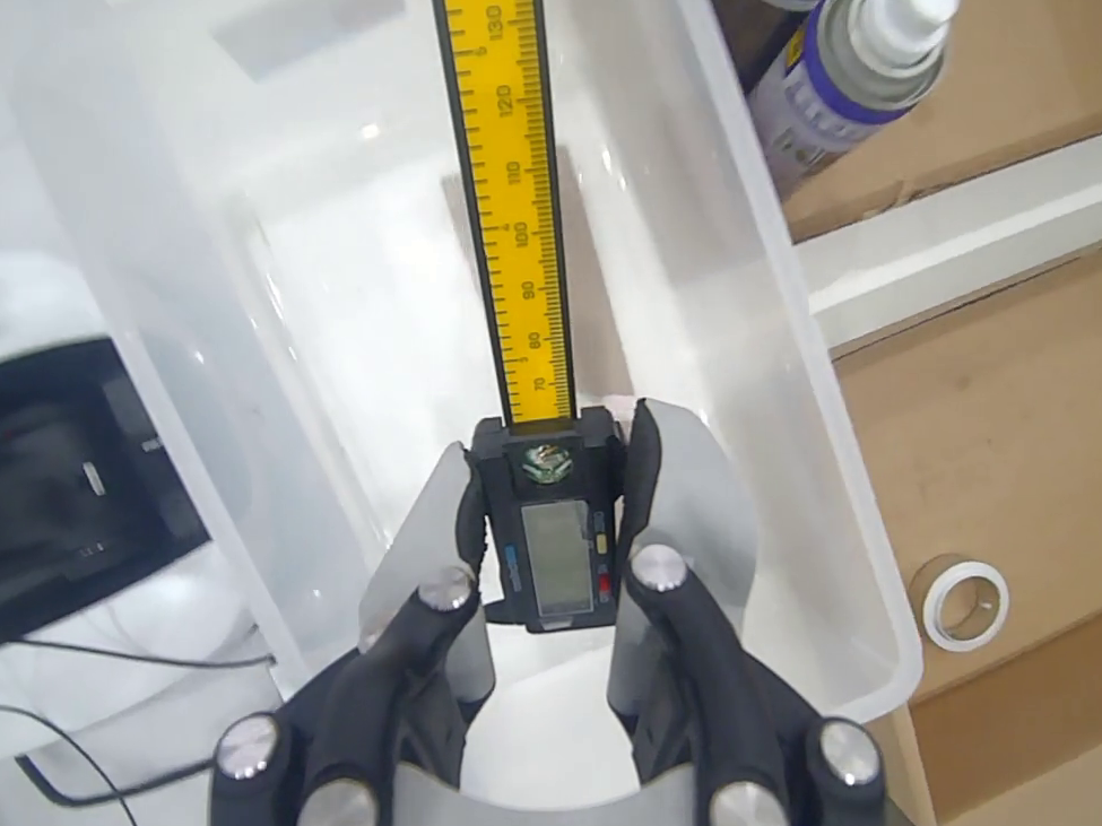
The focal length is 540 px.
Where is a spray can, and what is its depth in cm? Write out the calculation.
Position in the image: (869, 48)
Opposite edges: (817, 6), (894, 120)
Apparent span = √((894 - 817)² + (120 - 6)²) = 138 px
Real span ≈ 4.1 cm
Distance = focal length · real span / apparent span = 540 · 4.1 / 138 = 16.0 cm
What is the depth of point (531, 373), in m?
0.112
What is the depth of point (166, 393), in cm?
15.7
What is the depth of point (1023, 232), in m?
0.262
